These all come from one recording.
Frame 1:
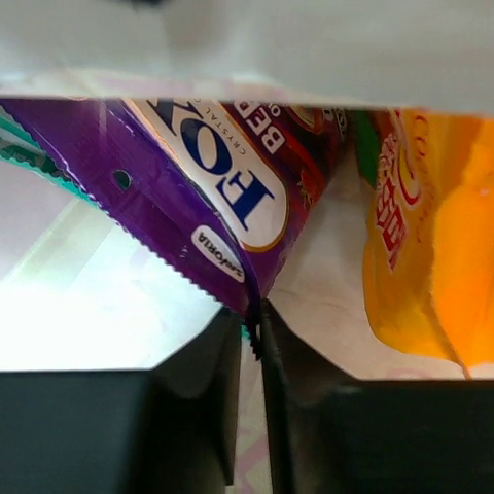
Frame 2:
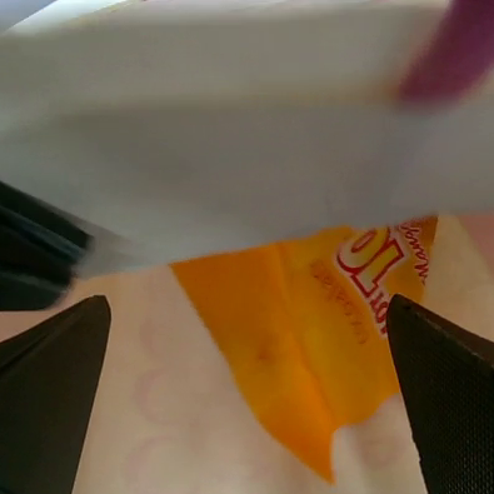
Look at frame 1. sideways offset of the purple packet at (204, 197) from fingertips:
1.2 centimetres left
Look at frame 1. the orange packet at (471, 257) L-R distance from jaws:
5.4 centimetres right
